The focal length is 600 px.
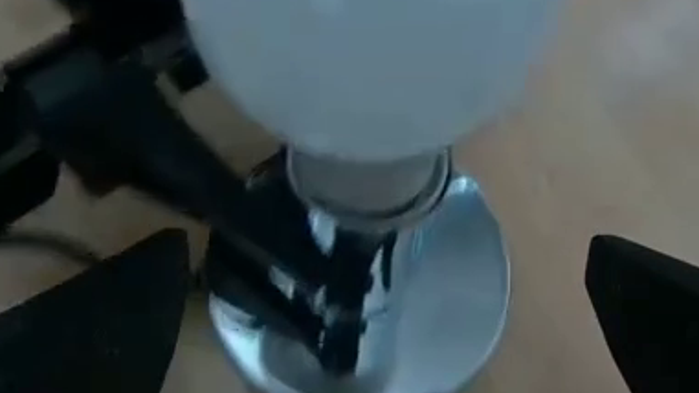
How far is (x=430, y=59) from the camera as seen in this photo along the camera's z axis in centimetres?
8.0

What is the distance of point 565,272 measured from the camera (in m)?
0.212

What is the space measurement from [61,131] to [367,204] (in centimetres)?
7.6

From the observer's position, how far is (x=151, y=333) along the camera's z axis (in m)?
0.088

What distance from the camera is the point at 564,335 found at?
201mm

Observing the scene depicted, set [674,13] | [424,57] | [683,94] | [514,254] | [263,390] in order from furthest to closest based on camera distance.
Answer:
1. [674,13]
2. [683,94]
3. [514,254]
4. [263,390]
5. [424,57]

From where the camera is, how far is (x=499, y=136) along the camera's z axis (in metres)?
0.242

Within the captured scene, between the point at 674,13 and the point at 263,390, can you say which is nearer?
the point at 263,390

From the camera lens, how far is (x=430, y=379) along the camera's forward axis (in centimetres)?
18.6

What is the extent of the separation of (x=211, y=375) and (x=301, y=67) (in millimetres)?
134

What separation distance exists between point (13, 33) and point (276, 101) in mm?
226

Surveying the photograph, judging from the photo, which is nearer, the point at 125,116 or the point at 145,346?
the point at 145,346

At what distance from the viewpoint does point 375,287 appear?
0.178 m

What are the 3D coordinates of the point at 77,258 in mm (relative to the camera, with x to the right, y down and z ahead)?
(-94, 21, 203)

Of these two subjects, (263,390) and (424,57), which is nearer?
(424,57)

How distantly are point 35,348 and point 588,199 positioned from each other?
0.207m

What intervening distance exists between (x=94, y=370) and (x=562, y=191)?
194 millimetres

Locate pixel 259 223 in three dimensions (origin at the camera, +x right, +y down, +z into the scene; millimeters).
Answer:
(-24, 7, 157)

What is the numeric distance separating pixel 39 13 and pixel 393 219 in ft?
0.706

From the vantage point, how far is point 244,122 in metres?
0.238

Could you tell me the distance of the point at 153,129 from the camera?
0.149 m

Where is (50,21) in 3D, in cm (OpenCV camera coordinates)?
(-13.6, -7.9, 25.9)

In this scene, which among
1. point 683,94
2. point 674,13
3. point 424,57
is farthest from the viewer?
point 674,13
